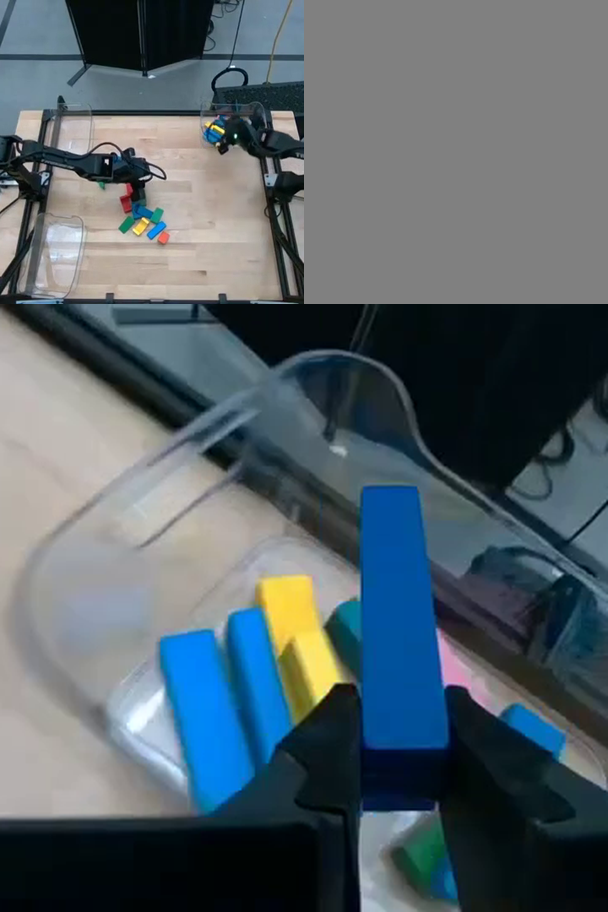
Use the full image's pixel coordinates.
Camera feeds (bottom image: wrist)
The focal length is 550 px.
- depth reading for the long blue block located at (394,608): 104 millimetres.
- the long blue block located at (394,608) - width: 13 millimetres.
